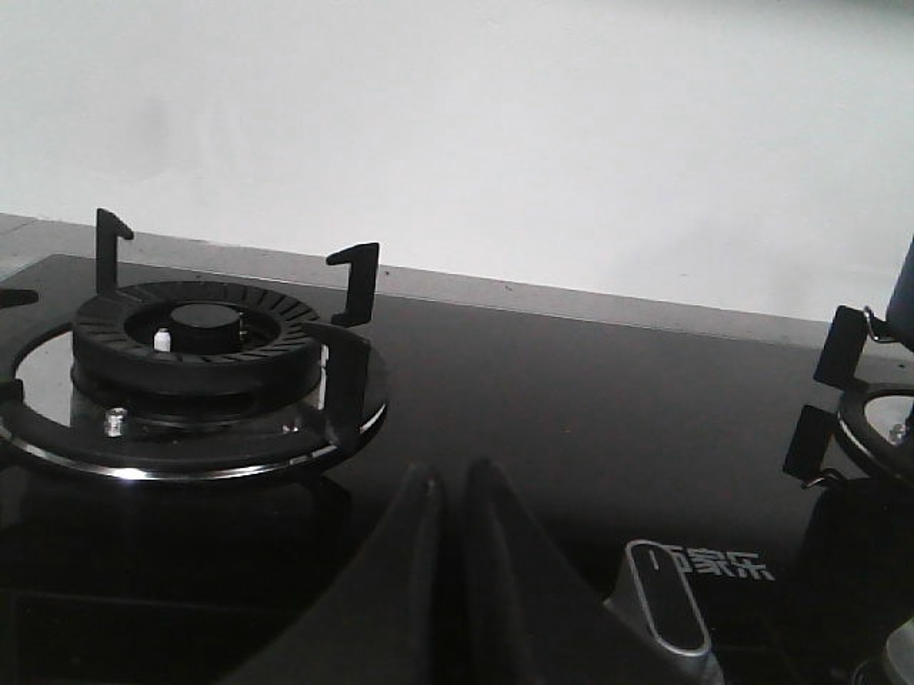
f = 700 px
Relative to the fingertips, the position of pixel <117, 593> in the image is lower.
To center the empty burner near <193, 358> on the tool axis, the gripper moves 10.9 cm left and 5.1 cm down.
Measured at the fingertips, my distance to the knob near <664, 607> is 9.7 cm.
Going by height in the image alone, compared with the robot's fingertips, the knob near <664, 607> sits lower.
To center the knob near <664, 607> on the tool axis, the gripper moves 5.5 cm right and 6.4 cm down.
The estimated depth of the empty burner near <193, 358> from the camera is 30.0 cm.
